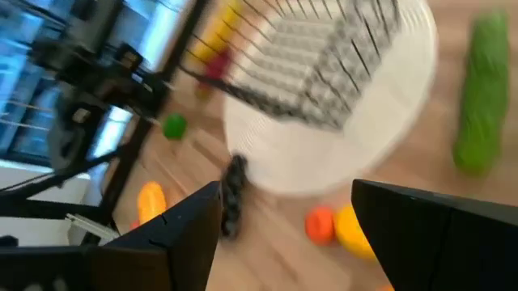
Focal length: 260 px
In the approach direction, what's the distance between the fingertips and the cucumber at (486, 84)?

Estimated 14.8 cm.

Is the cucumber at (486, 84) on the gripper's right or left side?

Right, that's it.

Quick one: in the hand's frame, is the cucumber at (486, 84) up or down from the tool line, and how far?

It's 2.5 cm up in the gripper's frame.

